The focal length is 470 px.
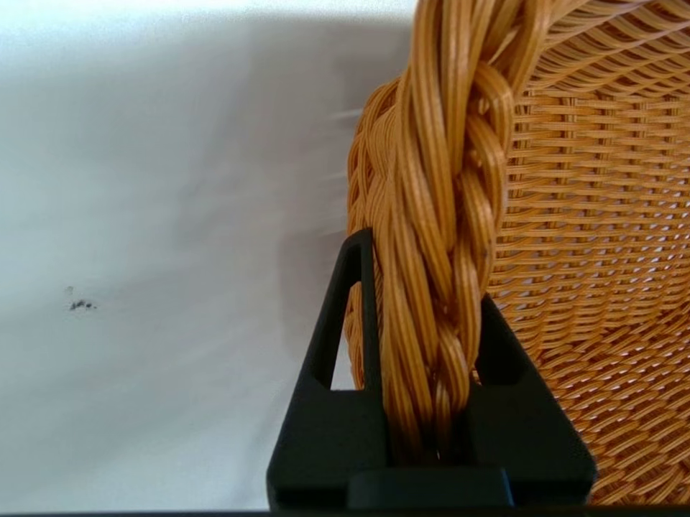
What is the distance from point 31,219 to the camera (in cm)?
12.9

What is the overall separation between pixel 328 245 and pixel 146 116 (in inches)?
2.91

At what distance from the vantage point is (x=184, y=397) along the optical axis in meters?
0.169

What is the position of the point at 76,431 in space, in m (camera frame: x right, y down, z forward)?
(-0.088, 0.057, 0.155)

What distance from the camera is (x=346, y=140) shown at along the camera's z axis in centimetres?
16.5

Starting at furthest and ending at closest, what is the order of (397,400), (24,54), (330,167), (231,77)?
(330,167) → (231,77) → (24,54) → (397,400)

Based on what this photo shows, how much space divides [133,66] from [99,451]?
126 millimetres

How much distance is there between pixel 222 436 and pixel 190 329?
0.166ft

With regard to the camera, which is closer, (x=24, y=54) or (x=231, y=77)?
(x=24, y=54)

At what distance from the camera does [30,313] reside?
137 mm

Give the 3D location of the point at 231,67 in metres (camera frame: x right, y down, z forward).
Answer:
(-0.034, -0.057, 0.140)

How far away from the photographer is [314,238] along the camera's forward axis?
17.2cm

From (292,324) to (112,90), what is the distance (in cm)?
9.8

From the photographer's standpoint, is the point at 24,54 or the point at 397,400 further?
the point at 24,54

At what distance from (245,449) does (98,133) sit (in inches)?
5.15

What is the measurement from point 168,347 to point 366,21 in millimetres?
128

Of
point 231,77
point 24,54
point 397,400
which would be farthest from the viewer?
point 231,77

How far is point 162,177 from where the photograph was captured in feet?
0.463

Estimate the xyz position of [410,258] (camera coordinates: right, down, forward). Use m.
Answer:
(0.010, 0.000, 0.070)

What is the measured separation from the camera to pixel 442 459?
0.076 m

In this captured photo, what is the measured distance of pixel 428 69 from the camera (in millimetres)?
66

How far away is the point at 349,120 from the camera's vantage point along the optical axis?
0.535 ft

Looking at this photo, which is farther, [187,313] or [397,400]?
[187,313]
